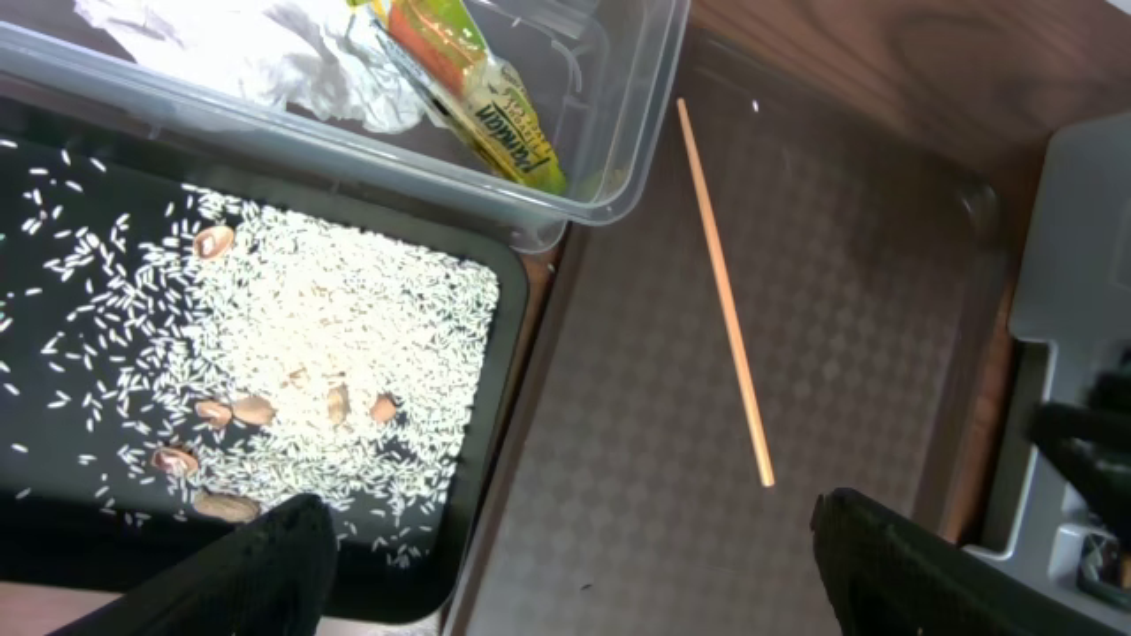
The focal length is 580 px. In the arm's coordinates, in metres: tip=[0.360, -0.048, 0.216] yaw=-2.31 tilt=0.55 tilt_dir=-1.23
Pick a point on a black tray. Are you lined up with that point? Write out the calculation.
Black tray: pixel (68, 546)
Going straight down, the gripper lands at: (451, 392)
Gap right in the picture ≈ -0.170 m
Gap up in the picture ≈ -0.067 m
Picture right, in the arm's axes = (cos(yaw), sin(yaw)) = (cos(-2.31), sin(-2.31)) = (-0.674, -0.739)
Picture up, in the arm's axes = (-sin(yaw), cos(yaw)) = (0.739, -0.674)
Move = gap right × picture right + gap up × picture up = -0.170 × (-0.674, -0.739) + (-0.067) × (0.739, -0.674) = (0.065, 0.171) m
Target = tip + move = (0.360, -0.048) + (0.065, 0.171) = (0.425, 0.123) m
Length of the move = √(0.065² + 0.171²) = 0.183 m
Lined up (within 0.02 m)? 0.183 ≥ 0.02, so no
